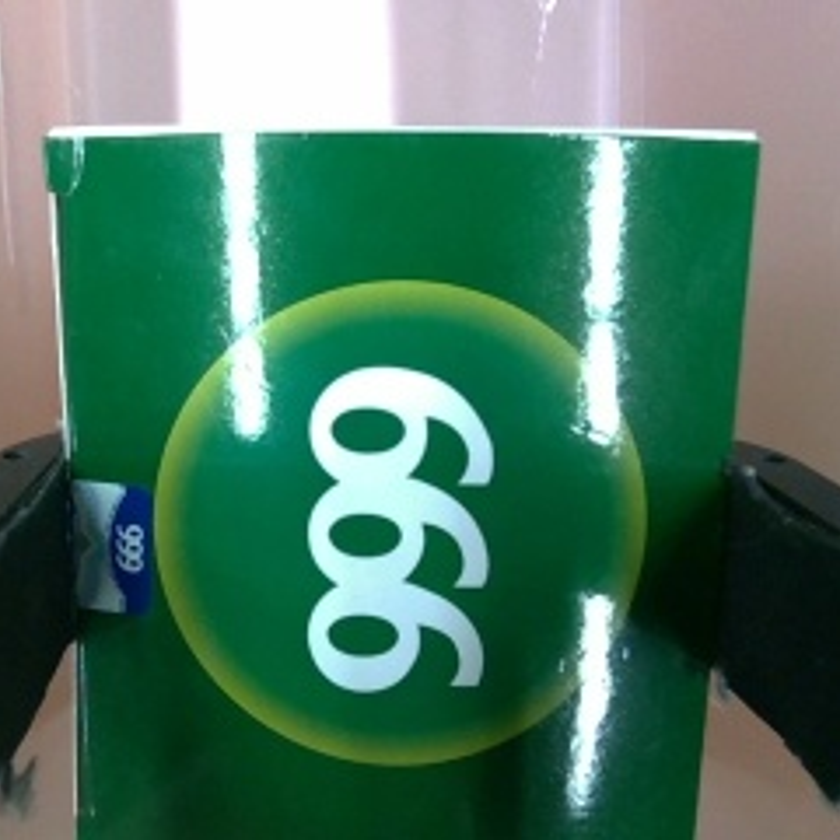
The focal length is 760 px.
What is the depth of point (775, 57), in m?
0.20
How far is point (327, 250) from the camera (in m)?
0.08
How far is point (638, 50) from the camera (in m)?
0.20
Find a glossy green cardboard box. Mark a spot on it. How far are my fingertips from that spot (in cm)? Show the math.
Where the fingertips would meet: at (370, 464), depth ≈ 11.2 cm
Glossy green cardboard box: at (400, 323), depth ≈ 8.2 cm
Forward = object depth − fingertip depth = 8.2 − 11.2 = -3.0 cm
Right of the fingertips ≈ 0.1 cm
Down from the fingertips ≈ -1.7 cm
Total distance = √(forward² + right² + down²) = √((-3.0)² + 0.1² + (-1.7)²) = 3.4 cm
